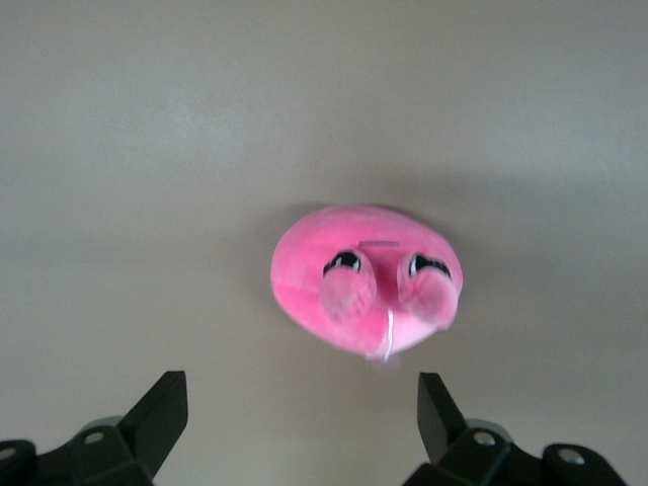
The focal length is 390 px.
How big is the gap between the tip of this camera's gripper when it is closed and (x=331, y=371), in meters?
0.35

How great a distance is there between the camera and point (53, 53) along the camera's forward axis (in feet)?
1.35

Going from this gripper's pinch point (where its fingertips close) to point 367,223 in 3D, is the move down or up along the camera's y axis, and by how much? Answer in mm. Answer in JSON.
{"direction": "up", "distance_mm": 84}

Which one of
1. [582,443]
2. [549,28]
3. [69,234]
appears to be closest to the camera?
[549,28]

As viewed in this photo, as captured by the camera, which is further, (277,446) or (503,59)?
(277,446)

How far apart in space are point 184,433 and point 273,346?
0.585 ft

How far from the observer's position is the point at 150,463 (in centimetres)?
12.4

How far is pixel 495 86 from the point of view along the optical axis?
1.373 ft

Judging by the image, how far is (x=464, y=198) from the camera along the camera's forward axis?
44.7 cm

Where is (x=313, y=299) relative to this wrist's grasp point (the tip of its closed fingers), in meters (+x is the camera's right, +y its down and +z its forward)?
(-0.002, -0.016, 0.185)

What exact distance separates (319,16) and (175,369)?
44.6cm

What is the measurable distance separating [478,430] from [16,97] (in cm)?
53.7

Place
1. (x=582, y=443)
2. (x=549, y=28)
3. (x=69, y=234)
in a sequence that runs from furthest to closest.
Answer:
(x=582, y=443) → (x=69, y=234) → (x=549, y=28)

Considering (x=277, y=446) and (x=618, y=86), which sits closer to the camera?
(x=618, y=86)

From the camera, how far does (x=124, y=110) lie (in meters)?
0.43

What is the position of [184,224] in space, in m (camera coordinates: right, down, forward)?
(-0.165, -0.027, 0.455)

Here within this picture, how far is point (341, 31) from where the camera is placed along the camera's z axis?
16.02 inches

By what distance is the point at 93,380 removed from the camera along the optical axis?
502 millimetres

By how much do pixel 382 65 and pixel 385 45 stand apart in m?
0.02

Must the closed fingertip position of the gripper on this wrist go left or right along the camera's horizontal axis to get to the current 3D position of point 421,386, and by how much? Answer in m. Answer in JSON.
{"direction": "right", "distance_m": 0.046}

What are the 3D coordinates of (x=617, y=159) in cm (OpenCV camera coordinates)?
(32.5, -9.8, 43.5)

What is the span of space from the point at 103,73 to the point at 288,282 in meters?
0.30

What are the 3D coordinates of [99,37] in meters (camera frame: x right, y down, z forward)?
(-0.239, -0.220, 0.409)

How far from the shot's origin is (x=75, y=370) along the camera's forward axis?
49.9 cm

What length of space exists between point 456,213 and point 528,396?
0.26 m

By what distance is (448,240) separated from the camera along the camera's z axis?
1.501ft
